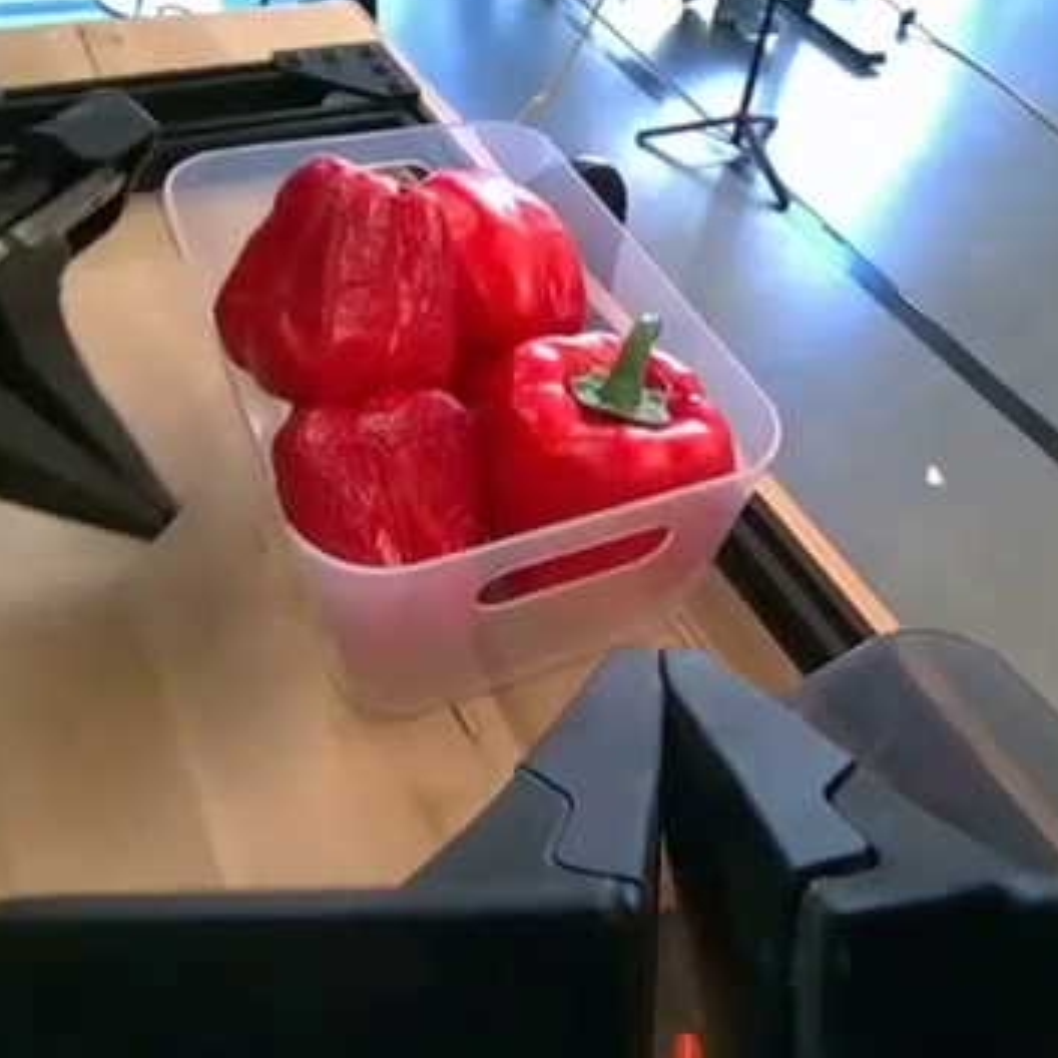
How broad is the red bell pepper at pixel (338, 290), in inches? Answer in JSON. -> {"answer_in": 2.7}
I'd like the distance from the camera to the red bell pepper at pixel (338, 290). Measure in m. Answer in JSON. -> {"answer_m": 0.279}
